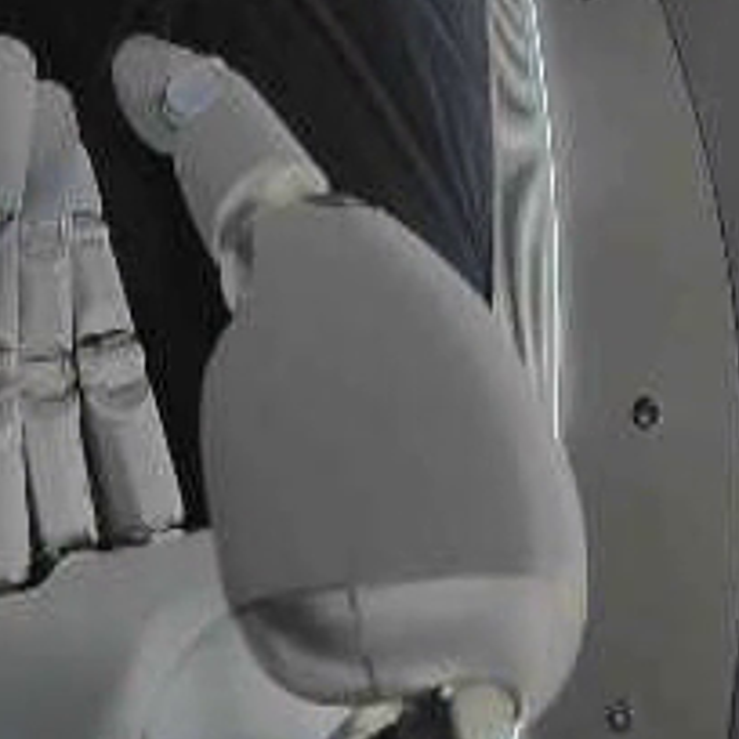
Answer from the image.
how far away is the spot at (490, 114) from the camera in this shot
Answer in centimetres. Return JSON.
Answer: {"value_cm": 181.9}
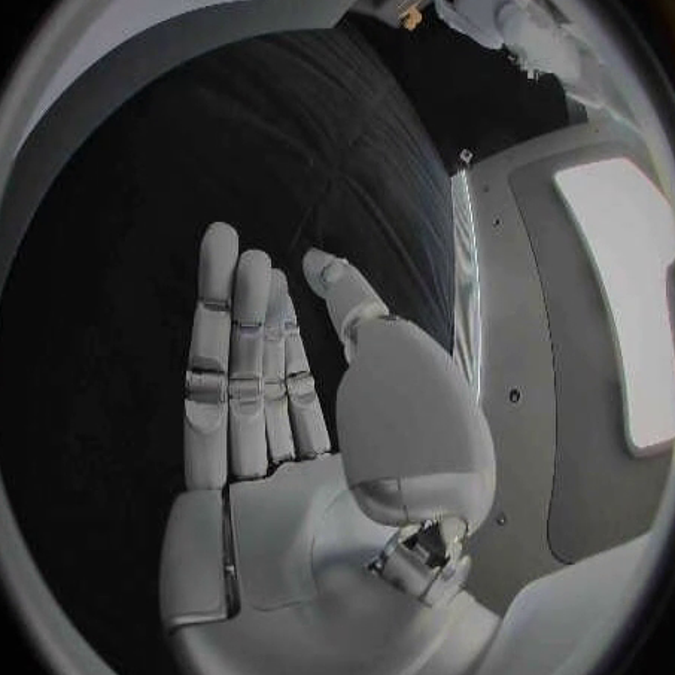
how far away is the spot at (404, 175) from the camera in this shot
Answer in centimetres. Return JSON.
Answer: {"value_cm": 124.9}
